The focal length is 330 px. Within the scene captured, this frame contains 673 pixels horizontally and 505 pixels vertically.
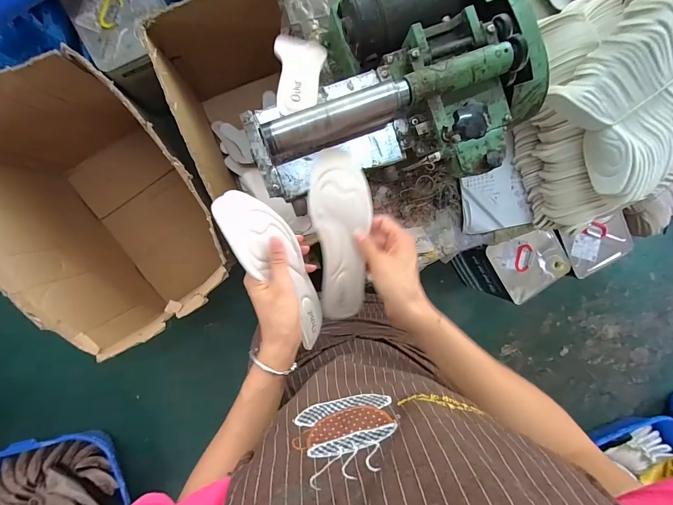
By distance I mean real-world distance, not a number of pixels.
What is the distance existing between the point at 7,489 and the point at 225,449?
1.53 metres

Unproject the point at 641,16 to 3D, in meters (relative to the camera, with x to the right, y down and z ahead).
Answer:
(0.424, -0.328, 0.457)

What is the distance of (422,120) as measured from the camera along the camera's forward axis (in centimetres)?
42.3

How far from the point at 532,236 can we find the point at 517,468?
1.06 m

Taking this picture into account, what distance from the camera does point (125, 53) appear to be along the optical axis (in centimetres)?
90.0

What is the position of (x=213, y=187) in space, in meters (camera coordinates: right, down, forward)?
(-0.306, -0.161, 0.819)

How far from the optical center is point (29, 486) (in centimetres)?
118.5

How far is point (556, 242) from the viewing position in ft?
3.63

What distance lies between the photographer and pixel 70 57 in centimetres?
74.7

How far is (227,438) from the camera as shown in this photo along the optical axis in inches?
12.71

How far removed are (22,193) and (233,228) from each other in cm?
110.9

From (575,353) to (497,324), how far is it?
1.464ft

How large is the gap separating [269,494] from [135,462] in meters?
1.51

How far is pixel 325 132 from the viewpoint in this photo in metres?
0.39

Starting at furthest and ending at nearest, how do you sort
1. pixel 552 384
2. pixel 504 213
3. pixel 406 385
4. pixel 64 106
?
pixel 552 384 > pixel 64 106 > pixel 504 213 > pixel 406 385

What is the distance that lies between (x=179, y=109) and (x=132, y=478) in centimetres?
141.7

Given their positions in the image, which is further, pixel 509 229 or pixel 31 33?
pixel 31 33

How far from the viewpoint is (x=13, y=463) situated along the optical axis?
1.20 metres

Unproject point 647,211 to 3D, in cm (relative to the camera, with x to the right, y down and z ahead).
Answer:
(131.7, -17.2, 139.8)

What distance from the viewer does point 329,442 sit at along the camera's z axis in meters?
0.25

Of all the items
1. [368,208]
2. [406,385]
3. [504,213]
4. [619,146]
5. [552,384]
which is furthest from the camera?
[552,384]

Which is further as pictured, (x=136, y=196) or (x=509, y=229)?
(x=136, y=196)

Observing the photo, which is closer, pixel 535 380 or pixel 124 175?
pixel 124 175
